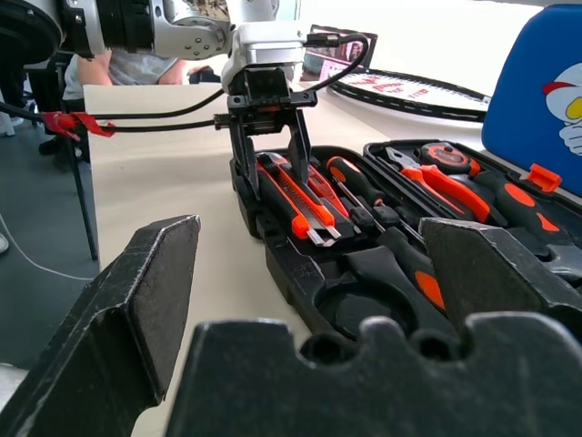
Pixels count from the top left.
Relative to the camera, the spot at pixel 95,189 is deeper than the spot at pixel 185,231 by 212 mm.
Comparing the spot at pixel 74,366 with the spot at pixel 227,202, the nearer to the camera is the spot at pixel 74,366.
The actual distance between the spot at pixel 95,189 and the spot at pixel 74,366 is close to 284 mm.
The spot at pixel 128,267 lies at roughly 65 mm from the camera.
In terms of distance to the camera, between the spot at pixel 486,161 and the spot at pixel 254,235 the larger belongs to the spot at pixel 486,161.
